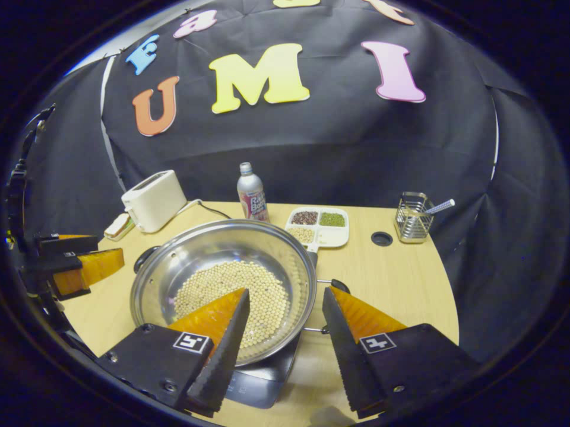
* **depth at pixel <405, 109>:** 0.424 m
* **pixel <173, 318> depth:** 0.203 m
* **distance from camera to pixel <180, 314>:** 0.217 m
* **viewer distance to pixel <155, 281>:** 0.233 m
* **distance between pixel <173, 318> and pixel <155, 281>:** 0.073 m
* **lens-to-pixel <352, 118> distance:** 0.492 m
